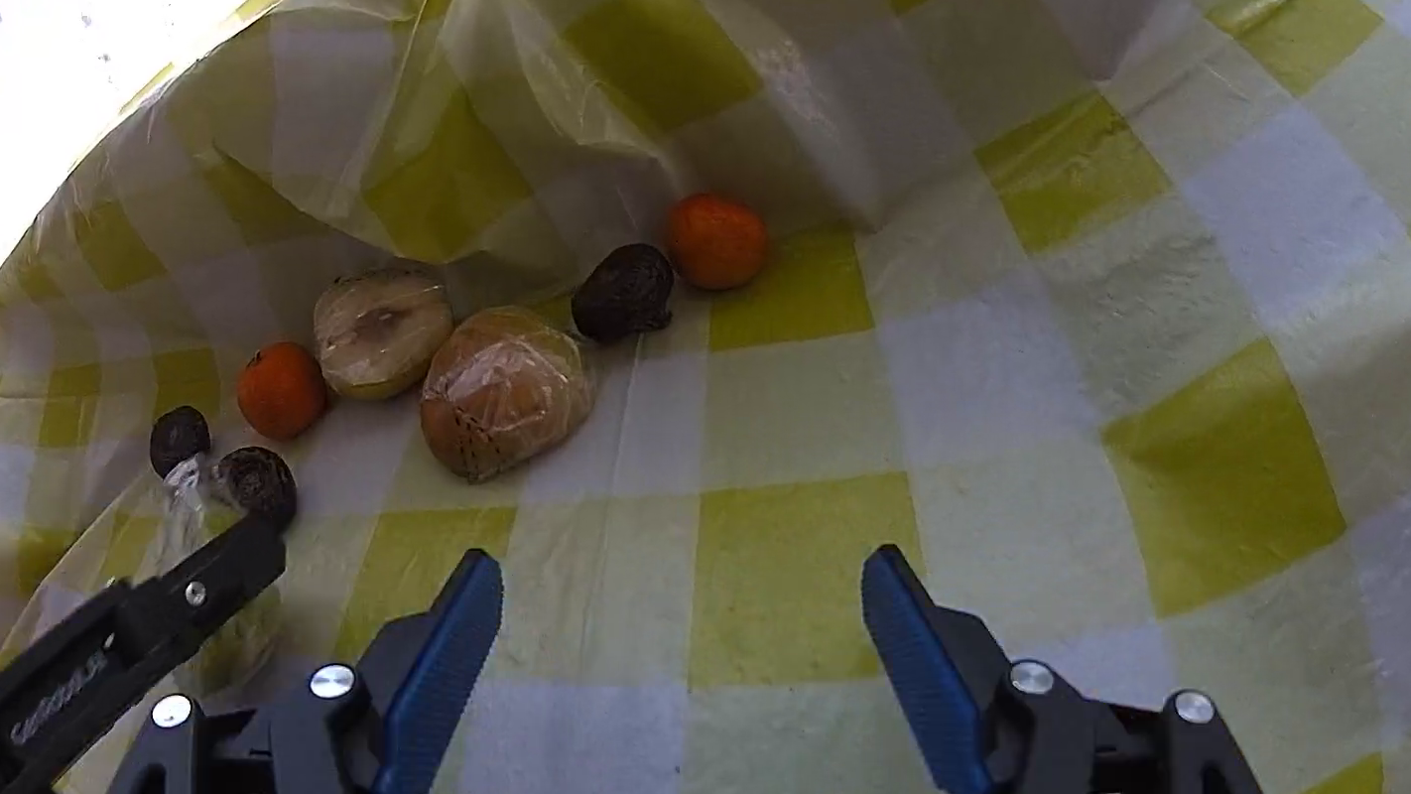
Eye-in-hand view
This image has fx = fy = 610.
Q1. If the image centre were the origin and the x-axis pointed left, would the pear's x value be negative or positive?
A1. positive

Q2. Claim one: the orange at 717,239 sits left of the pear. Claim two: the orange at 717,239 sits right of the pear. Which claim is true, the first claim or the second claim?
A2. the second claim

